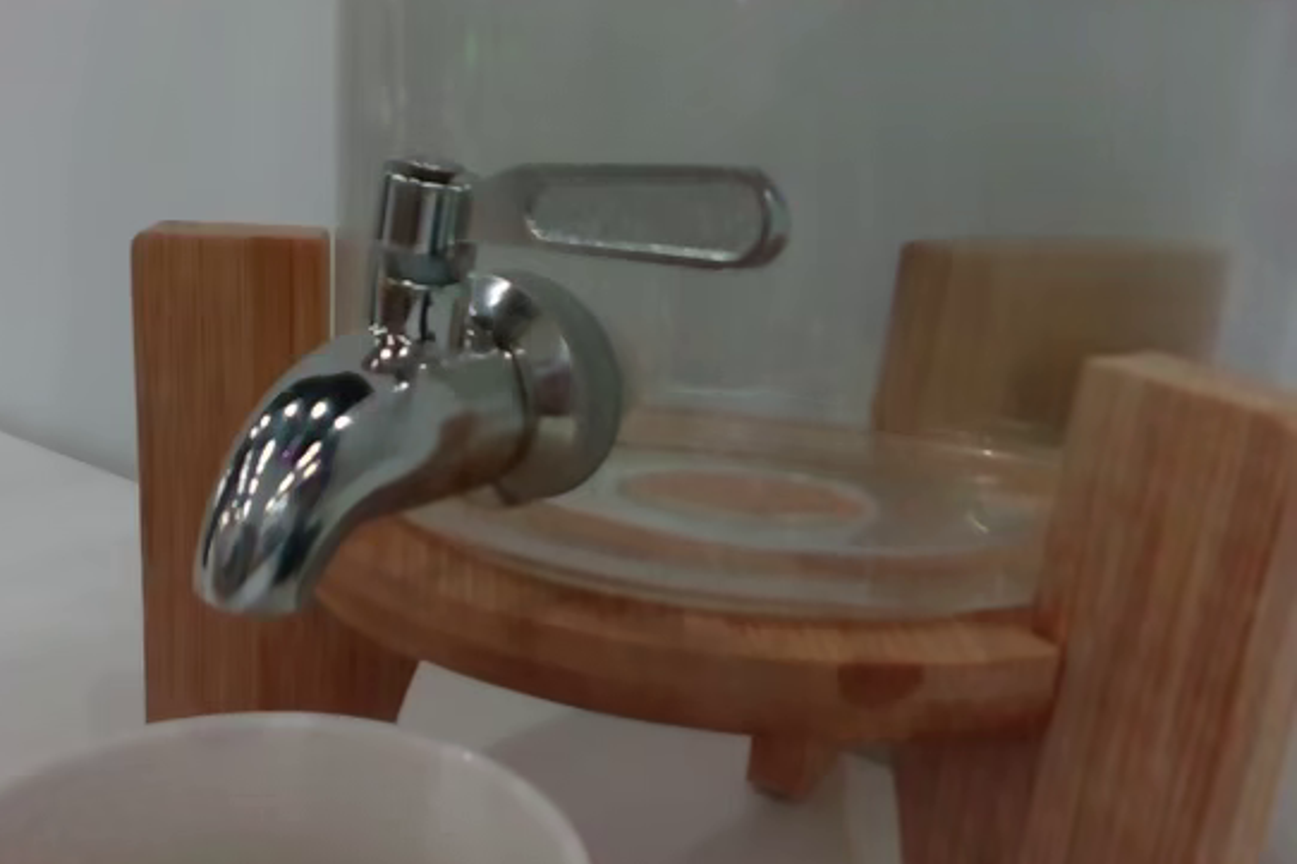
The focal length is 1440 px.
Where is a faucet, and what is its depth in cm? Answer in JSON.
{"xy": [479, 381], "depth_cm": 19.3}
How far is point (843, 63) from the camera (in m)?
0.20
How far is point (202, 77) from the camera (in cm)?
49.1
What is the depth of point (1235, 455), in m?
0.18
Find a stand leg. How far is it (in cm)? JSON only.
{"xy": [230, 300], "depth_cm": 25.7}
